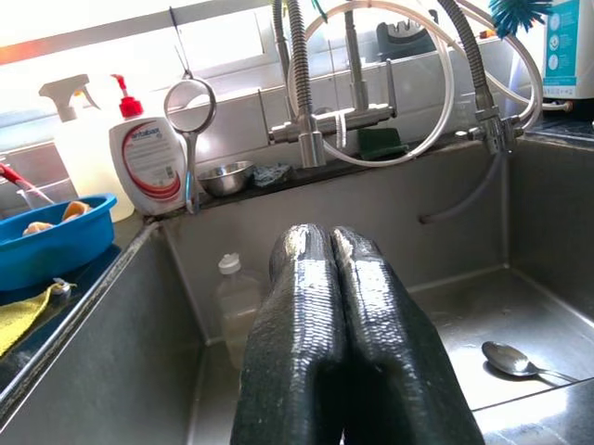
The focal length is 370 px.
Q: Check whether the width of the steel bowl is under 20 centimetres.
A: yes
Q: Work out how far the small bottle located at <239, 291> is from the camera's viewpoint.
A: 49.7 centimetres
